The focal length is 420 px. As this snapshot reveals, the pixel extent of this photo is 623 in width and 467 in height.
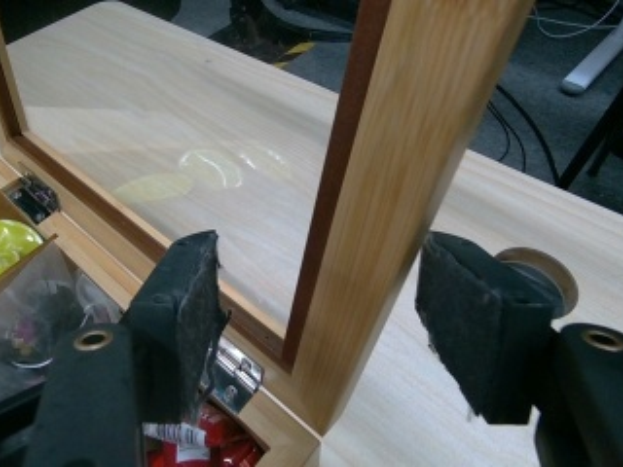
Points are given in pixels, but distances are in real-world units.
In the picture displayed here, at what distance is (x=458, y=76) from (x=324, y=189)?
0.036m

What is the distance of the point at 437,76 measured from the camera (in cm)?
7.0

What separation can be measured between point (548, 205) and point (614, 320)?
0.279ft

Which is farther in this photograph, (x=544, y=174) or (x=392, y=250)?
(x=544, y=174)

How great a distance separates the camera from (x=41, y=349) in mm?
170

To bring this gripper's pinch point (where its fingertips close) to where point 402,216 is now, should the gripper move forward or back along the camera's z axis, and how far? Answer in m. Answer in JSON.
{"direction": "back", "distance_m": 0.027}

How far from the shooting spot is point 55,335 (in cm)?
17.4

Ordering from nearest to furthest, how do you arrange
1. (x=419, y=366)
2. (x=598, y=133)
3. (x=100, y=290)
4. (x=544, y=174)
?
(x=100, y=290) < (x=419, y=366) < (x=598, y=133) < (x=544, y=174)

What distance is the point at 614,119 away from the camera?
0.725 meters

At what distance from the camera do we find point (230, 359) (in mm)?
156

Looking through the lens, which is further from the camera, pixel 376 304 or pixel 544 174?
pixel 544 174

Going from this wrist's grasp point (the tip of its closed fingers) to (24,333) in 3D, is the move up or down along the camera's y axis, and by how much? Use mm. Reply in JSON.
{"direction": "down", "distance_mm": 35}

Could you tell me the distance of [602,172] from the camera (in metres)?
1.185

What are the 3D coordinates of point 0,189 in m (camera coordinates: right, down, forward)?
(-0.163, -0.023, 0.210)

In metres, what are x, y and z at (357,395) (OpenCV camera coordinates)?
(0.023, 0.084, 0.222)

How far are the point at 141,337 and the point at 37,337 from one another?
0.450ft

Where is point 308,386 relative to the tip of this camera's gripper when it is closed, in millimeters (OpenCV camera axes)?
(-2, 42, 20)

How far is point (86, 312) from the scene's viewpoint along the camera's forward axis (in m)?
0.176

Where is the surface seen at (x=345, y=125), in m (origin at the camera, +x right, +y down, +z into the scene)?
(0.006, -0.021, 0.083)

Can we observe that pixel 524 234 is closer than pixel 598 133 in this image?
Yes

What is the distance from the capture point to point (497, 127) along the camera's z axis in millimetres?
1307

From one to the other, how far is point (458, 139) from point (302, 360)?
82 mm

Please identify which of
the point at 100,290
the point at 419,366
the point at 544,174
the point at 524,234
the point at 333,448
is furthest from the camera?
the point at 544,174

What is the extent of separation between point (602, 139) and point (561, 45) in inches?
40.45

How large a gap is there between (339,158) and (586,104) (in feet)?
5.153

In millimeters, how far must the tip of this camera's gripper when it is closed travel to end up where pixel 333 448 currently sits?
136

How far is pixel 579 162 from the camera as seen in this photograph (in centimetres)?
79.8
